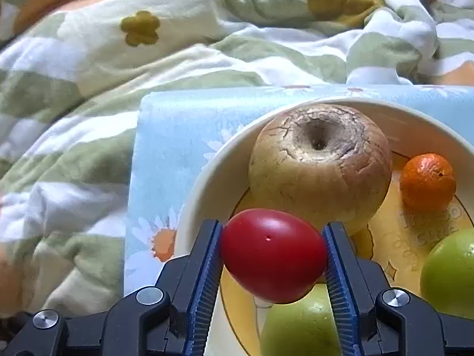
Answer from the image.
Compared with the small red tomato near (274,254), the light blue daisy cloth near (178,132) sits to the left in the photo.
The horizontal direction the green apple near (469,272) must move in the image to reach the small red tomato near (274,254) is left.
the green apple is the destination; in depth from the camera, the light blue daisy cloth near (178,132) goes closer
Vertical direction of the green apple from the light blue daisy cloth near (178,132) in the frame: down
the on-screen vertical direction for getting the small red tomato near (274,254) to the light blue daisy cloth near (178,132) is up
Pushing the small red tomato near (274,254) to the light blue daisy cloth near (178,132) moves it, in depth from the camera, farther
